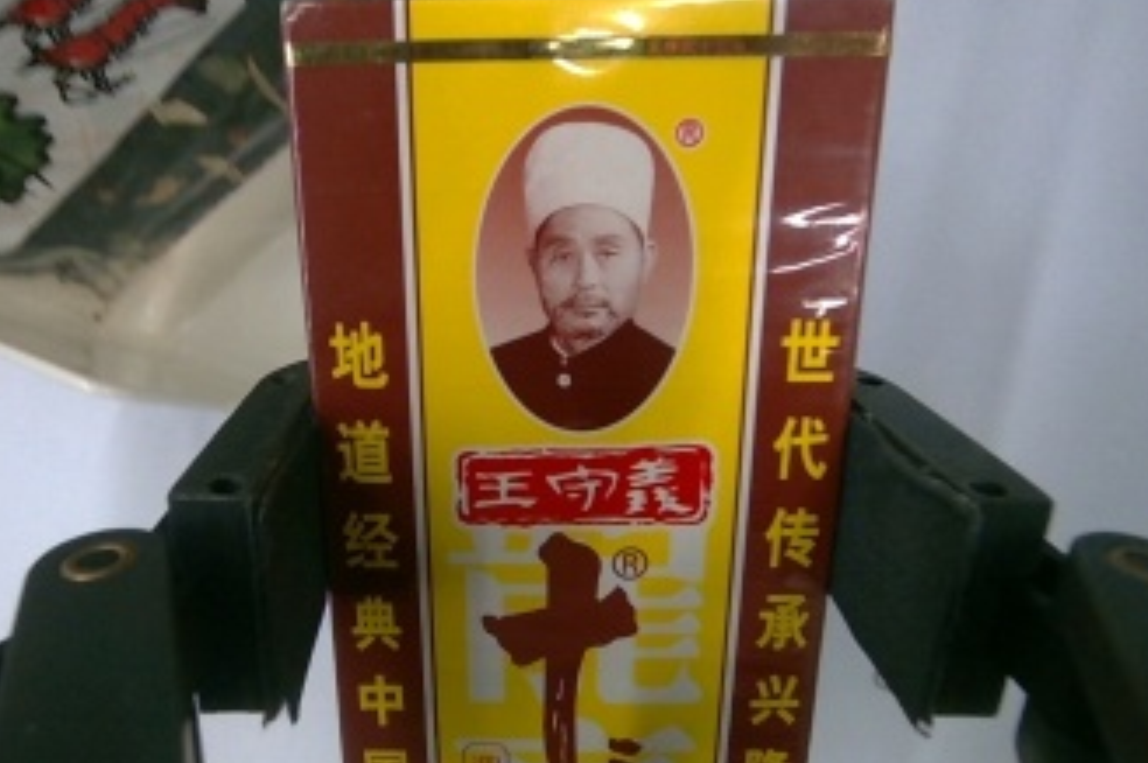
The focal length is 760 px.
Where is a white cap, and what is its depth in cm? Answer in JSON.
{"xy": [586, 166], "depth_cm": 6.8}
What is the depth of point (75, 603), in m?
0.057
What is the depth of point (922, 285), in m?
0.180
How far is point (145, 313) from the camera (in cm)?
28.9
